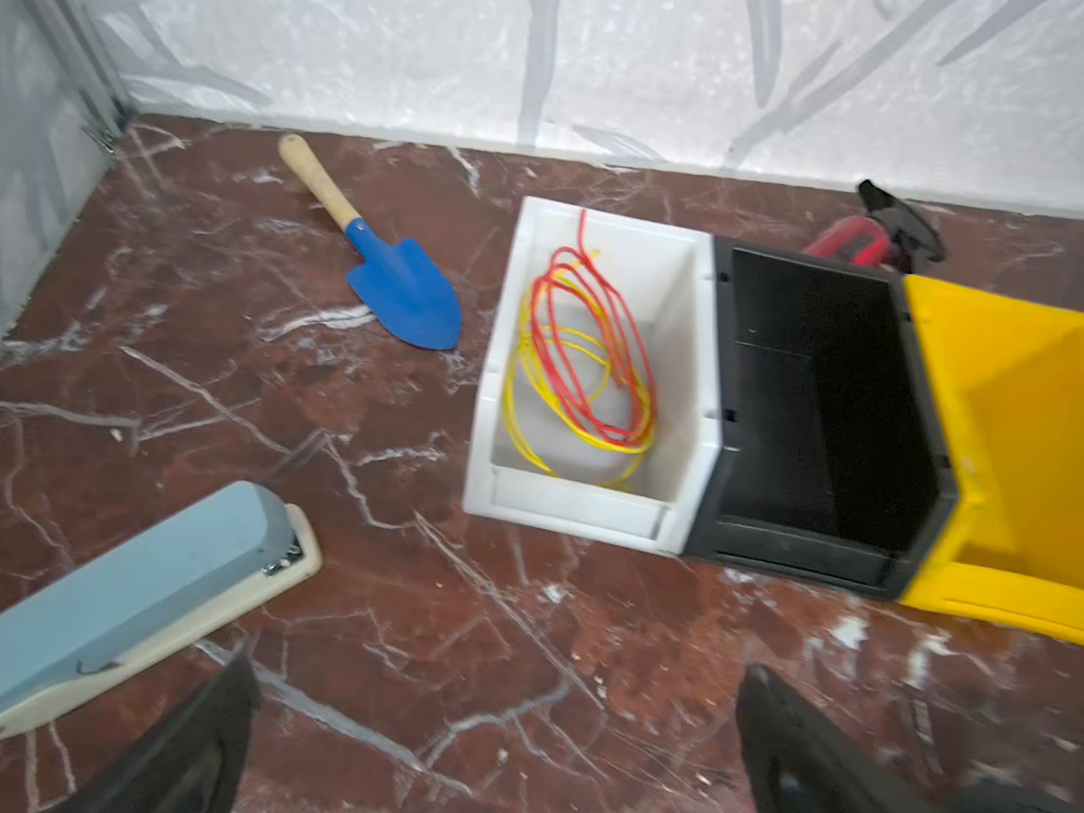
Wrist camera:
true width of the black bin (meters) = 0.118
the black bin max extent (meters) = 0.180
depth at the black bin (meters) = 0.321
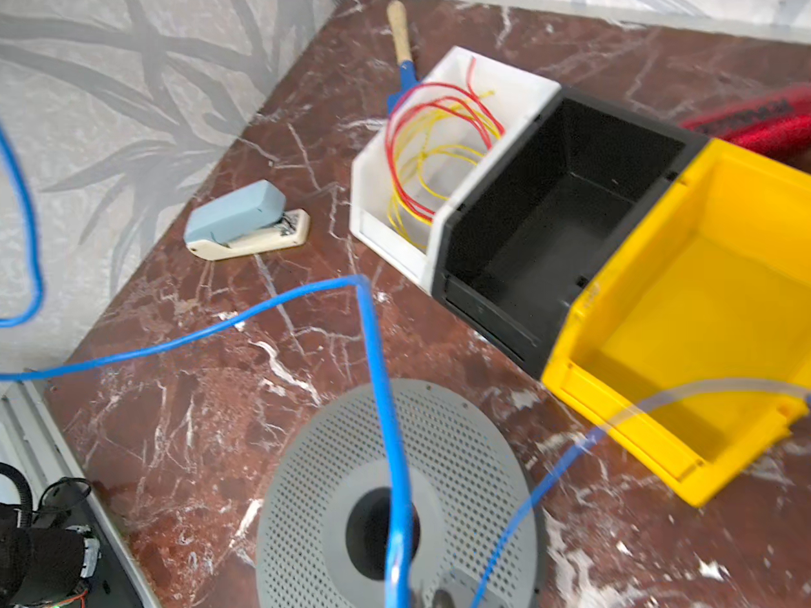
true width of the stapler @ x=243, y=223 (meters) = 0.073
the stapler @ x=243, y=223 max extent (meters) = 0.130
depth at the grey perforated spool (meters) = 0.286
